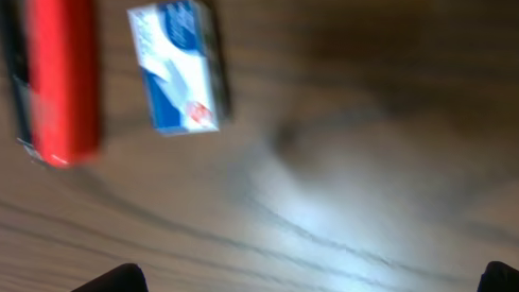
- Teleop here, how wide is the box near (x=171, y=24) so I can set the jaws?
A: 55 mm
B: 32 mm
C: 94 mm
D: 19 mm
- B
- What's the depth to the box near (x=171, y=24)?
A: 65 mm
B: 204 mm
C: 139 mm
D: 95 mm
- C
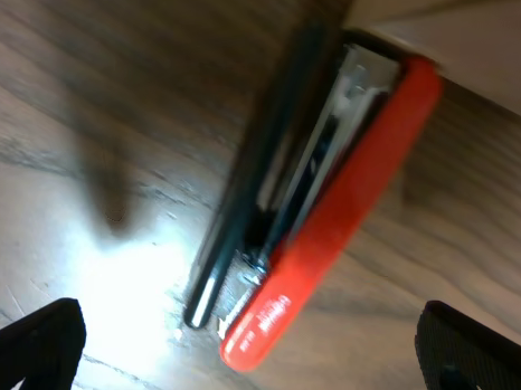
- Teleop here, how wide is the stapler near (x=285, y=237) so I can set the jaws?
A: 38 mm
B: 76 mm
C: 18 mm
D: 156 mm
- A
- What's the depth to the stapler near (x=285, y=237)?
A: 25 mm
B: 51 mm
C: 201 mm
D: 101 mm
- D
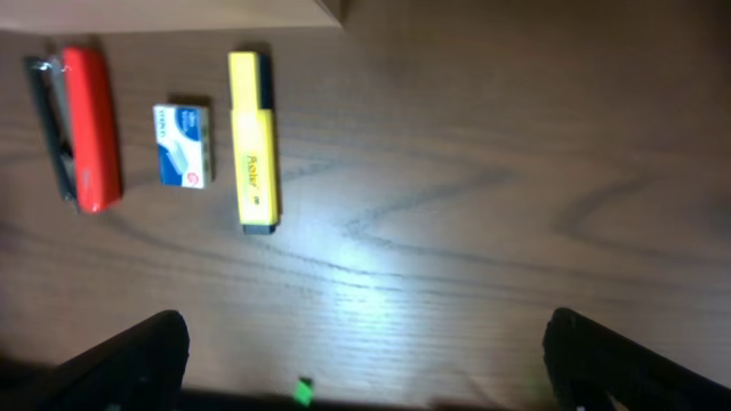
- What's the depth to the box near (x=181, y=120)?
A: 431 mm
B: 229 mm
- B
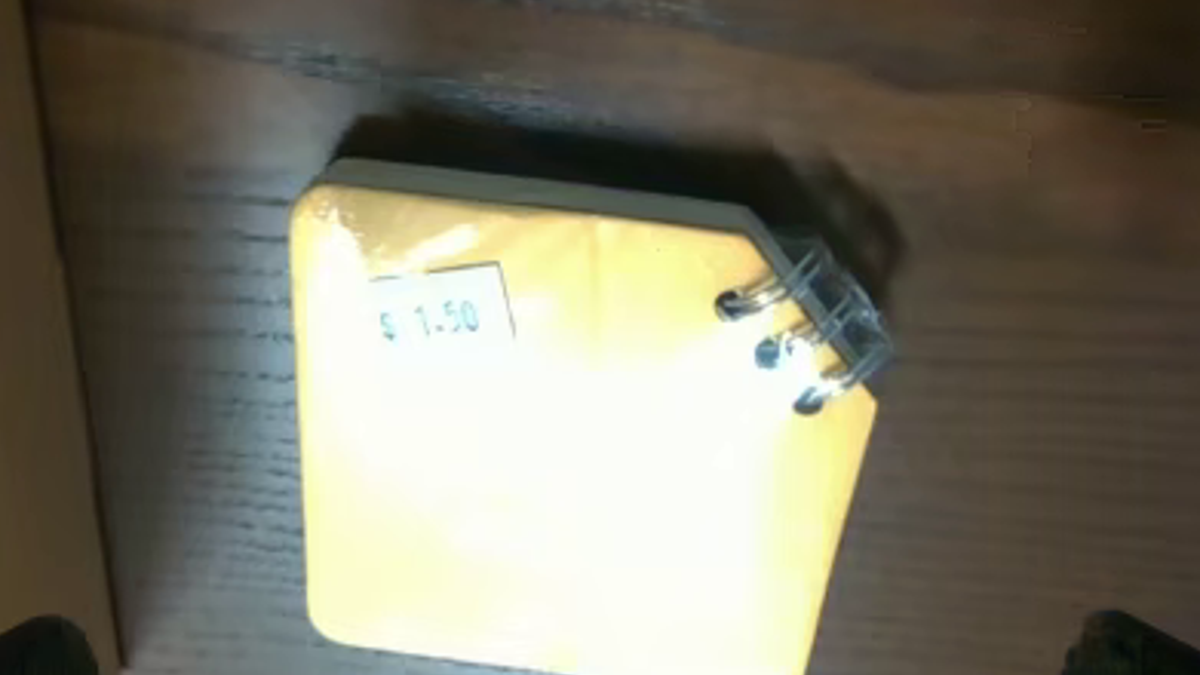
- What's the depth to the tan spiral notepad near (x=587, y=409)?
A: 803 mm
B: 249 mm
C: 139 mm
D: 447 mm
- C
